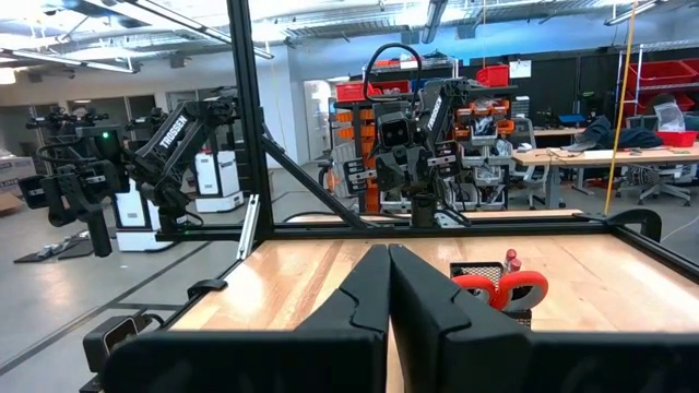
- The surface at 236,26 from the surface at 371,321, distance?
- around 0.78 meters
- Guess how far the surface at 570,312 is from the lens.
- around 0.45 meters
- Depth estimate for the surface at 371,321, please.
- around 0.06 meters
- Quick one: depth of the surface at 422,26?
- around 4.77 meters
